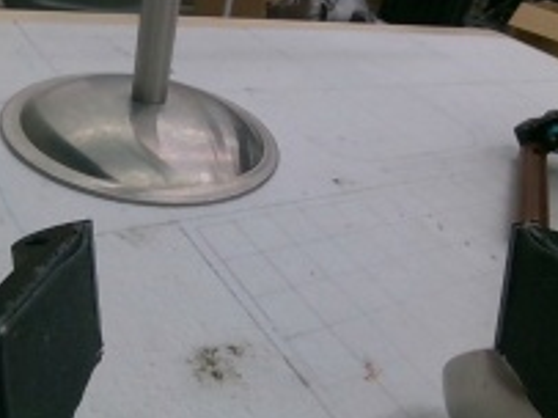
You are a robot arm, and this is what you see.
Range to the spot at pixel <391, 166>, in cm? ~37cm
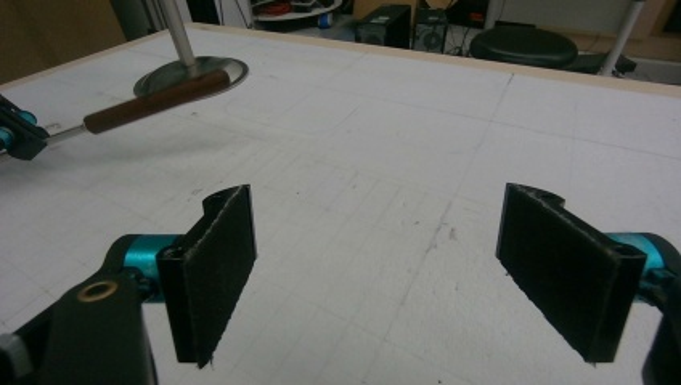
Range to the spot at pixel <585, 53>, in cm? ~182cm
